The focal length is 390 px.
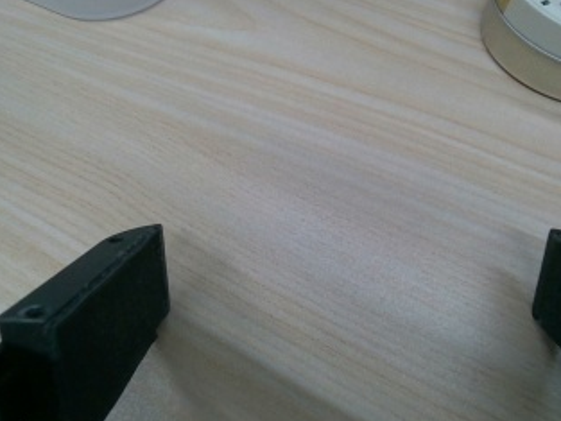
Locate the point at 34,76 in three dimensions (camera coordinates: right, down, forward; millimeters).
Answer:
(-86, -47, 143)

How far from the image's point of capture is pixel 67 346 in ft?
0.186

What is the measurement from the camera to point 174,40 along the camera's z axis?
0.148 meters

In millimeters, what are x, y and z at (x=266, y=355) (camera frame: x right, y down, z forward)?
(-3, 34, 92)

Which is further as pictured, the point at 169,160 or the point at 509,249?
the point at 169,160

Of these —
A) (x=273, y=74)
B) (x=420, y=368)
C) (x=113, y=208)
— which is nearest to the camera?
(x=420, y=368)

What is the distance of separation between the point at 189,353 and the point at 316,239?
43 mm

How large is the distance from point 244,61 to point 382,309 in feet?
0.319

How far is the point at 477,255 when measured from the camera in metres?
0.100

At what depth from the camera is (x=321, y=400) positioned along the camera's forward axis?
0.087 meters

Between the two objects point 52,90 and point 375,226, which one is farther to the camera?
point 52,90

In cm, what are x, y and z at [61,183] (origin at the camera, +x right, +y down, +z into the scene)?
(-6.4, -0.8, 12.0)

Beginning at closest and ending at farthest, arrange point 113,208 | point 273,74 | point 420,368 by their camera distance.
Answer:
1. point 420,368
2. point 113,208
3. point 273,74

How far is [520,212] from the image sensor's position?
105 millimetres

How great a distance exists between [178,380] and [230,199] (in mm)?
49

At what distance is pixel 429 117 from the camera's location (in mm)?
123

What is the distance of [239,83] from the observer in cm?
13.5

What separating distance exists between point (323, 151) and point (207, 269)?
49 millimetres

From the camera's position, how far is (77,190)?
4.66 inches

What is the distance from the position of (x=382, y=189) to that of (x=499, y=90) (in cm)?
5.9

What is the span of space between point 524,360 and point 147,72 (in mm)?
144

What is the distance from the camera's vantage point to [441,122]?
4.79 inches

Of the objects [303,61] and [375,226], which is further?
[303,61]
